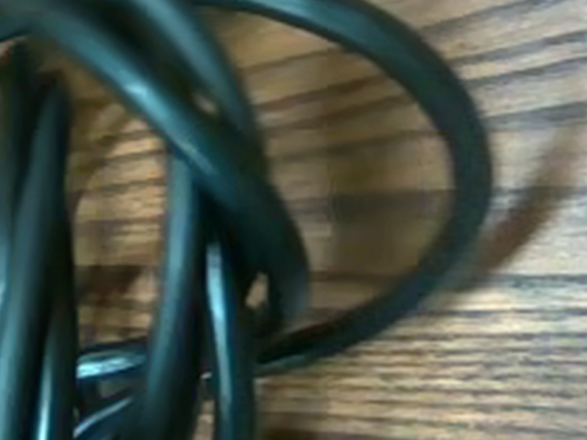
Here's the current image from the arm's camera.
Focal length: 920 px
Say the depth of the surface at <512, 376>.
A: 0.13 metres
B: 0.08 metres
A
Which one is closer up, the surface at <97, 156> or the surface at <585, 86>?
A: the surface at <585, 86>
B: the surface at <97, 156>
A
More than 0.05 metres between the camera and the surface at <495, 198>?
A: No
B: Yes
B
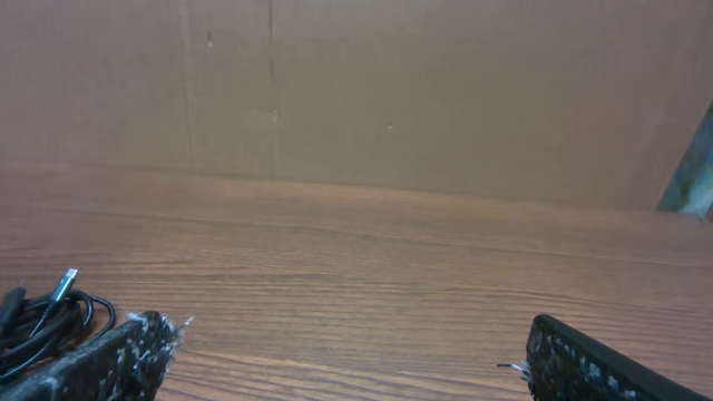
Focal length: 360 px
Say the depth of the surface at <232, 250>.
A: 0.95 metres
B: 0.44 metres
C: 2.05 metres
B
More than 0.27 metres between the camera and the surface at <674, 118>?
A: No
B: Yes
B
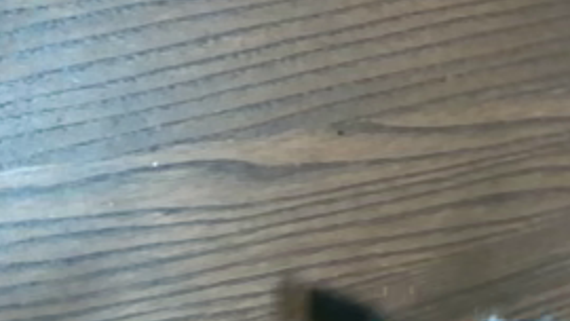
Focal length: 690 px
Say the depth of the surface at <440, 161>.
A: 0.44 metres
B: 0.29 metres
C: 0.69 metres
B
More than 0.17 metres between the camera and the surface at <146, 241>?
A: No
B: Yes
B
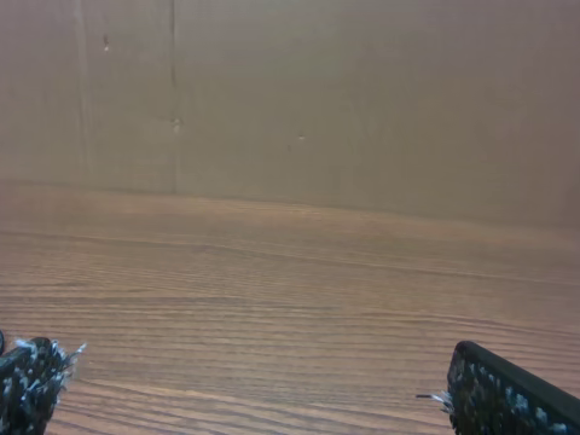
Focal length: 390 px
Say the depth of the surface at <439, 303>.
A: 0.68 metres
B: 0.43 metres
B
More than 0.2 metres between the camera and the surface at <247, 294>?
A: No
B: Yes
B
